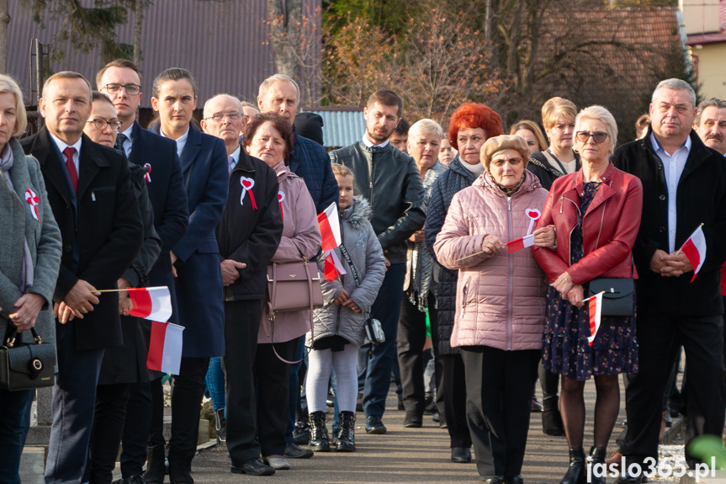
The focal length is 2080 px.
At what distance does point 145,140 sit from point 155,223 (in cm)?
49

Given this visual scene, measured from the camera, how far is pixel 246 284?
42.1 ft

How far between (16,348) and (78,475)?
1253mm

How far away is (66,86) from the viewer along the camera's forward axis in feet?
33.3

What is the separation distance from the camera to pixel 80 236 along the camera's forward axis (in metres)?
10.1

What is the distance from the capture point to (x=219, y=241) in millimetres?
13078

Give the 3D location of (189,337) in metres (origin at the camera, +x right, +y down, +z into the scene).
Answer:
(-1.01, 0.56, 12.05)

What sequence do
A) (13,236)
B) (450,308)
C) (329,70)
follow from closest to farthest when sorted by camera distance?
1. (13,236)
2. (450,308)
3. (329,70)

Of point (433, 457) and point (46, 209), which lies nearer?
point (46, 209)

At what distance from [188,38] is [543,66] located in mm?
12715

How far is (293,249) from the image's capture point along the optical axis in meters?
13.6

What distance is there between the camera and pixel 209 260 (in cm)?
1226

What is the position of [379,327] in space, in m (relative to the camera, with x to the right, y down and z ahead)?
(0.12, 0.62, 15.17)

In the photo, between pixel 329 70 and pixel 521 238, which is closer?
pixel 521 238

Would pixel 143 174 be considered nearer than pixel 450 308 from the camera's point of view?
Yes

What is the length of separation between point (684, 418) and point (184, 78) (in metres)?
6.36

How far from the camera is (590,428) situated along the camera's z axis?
652 inches

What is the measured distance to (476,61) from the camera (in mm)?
60687

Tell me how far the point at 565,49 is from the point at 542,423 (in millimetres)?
53113

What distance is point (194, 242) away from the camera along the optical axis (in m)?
12.1

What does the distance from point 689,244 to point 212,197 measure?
112 inches

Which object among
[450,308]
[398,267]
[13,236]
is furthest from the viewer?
[398,267]

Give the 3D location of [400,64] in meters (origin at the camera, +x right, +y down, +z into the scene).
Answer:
(1.06, -4.99, 58.44)
